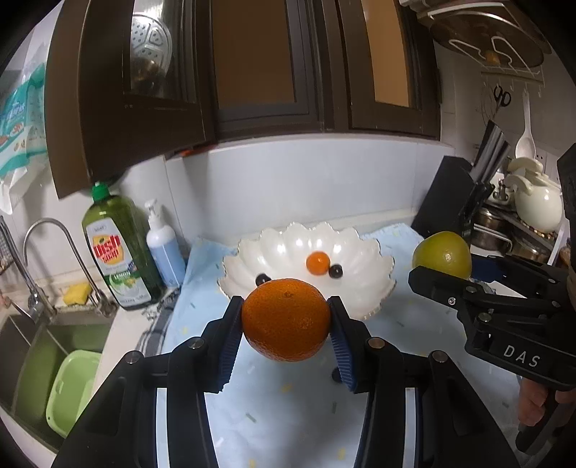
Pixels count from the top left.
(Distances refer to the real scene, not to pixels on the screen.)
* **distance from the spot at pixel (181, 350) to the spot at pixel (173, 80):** 409 mm
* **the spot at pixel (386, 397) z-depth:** 49 mm
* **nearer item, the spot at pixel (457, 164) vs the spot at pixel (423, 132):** the spot at pixel (457, 164)
